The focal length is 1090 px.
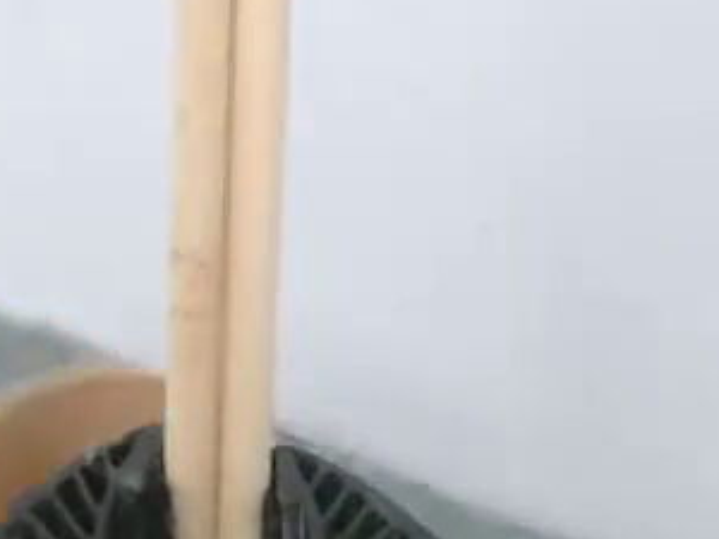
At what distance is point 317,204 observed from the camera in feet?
1.731

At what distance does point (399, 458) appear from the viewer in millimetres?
607

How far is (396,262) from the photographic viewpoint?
0.539 metres

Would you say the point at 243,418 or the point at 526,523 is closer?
the point at 243,418

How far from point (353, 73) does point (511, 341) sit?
0.528 feet

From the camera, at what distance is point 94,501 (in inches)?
4.49

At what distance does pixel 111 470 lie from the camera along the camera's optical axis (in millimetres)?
115

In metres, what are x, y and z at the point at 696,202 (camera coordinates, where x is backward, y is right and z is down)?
(-0.495, 0.147, -0.030)

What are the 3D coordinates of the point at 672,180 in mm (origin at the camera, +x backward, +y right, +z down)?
(-492, 136, -39)

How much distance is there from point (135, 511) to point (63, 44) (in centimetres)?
42.4

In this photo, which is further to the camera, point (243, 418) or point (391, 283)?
point (391, 283)

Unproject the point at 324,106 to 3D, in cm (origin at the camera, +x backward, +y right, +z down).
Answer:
(-49.8, -1.6, -7.5)

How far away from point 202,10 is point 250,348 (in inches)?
1.43

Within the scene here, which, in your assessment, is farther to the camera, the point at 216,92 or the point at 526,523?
the point at 526,523

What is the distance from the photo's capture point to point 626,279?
0.523 metres

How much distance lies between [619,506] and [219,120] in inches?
20.90

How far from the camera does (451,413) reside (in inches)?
23.03

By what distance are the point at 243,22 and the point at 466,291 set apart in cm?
43.8

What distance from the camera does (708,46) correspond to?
45.9 cm

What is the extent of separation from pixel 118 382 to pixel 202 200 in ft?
0.700

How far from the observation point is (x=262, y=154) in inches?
4.45
